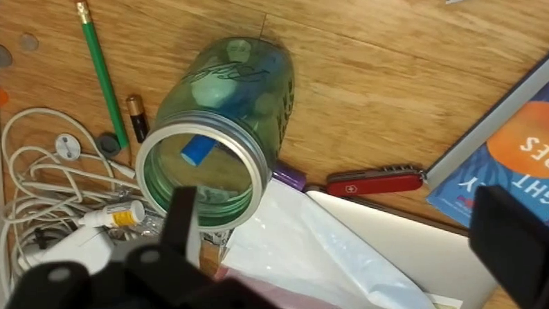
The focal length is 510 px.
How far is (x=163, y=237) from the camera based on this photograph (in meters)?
0.125

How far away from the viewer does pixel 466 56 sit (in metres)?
0.428

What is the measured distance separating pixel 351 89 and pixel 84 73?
0.260 meters

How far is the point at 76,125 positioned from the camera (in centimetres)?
52.7

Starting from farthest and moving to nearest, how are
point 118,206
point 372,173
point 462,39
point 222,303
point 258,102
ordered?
1. point 118,206
2. point 372,173
3. point 462,39
4. point 258,102
5. point 222,303

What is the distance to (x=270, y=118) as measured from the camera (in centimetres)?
35.0

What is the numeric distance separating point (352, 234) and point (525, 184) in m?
0.162

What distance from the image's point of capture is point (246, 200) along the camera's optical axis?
13.11 inches

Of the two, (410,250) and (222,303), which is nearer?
(222,303)

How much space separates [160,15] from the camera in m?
0.448

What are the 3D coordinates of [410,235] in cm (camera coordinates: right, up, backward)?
(13.3, -8.0, -51.4)

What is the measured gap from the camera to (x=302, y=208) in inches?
20.06

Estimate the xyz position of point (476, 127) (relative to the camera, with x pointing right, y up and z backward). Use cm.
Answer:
(17.4, 2.3, -45.3)

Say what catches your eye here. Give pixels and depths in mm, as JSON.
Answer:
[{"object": "red pocket knife", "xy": [377, 181], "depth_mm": 484}, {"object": "white bag", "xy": [318, 244], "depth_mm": 519}]

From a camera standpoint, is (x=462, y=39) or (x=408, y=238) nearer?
(x=462, y=39)

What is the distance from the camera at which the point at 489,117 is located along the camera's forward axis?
444mm

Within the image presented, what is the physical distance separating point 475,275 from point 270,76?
11.96 inches

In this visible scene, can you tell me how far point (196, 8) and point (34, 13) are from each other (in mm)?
162
